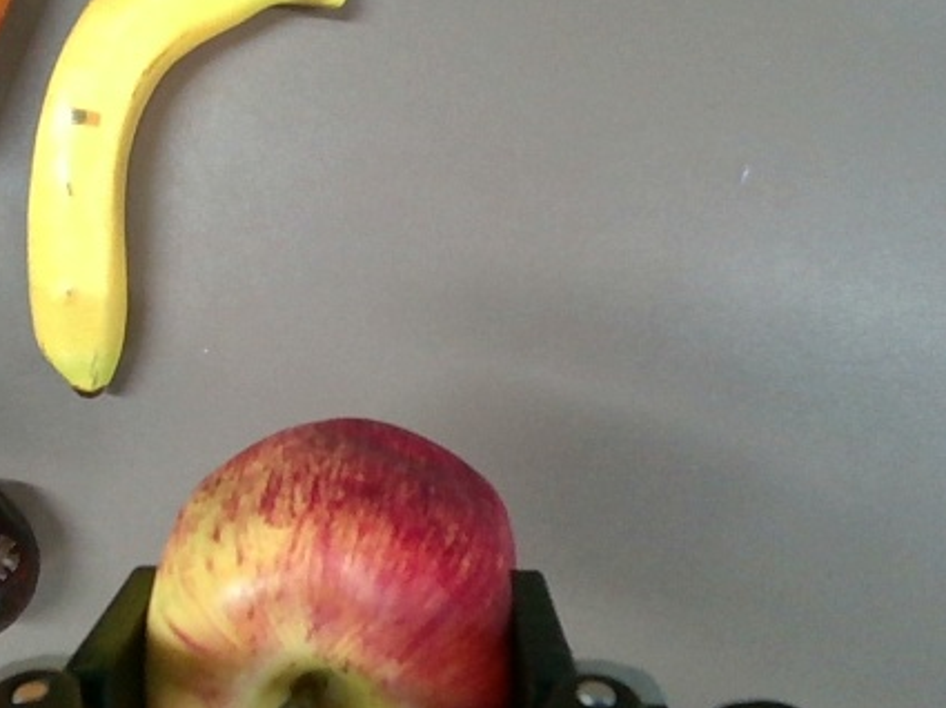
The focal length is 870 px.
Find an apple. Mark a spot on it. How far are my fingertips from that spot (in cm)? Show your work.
Where the fingertips would meet: at (335, 638), depth ≈ 16.4 cm
Apple: at (330, 615), depth ≈ 13.1 cm
Ahead = object depth - fingertip depth = 13.1 - 16.4 = -3.3 cm
Right of the fingertips ≈ 0.1 cm
Down from the fingertips ≈ -1.6 cm
Straight-line distance = √(ahead² + right² + down²) = √((-3.3)² + 0.1² + (-1.6)²) = 3.7 cm
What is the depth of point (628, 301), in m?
0.355
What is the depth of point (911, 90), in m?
0.348
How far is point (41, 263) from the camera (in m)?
0.319
